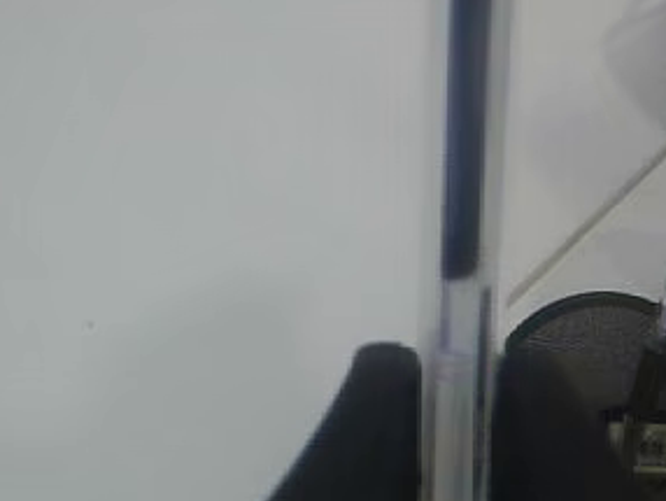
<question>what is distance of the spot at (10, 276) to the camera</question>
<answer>0.668 m or so.</answer>
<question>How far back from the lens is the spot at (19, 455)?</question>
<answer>Depth: 0.600 m.</answer>
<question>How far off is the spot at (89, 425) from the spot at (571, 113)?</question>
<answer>It comes to 0.295 m.</answer>
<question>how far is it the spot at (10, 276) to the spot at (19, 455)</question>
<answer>Around 0.113 m, point to point.</answer>
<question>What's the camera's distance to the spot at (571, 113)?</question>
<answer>It's 0.607 m away.</answer>
